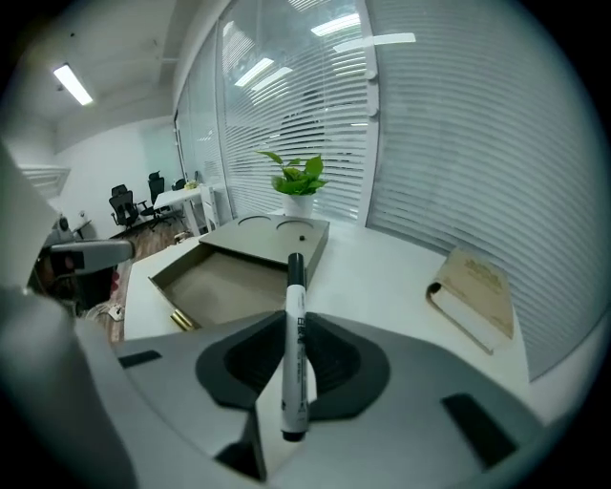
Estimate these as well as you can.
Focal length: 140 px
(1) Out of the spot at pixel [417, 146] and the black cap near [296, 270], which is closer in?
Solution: The black cap near [296, 270].
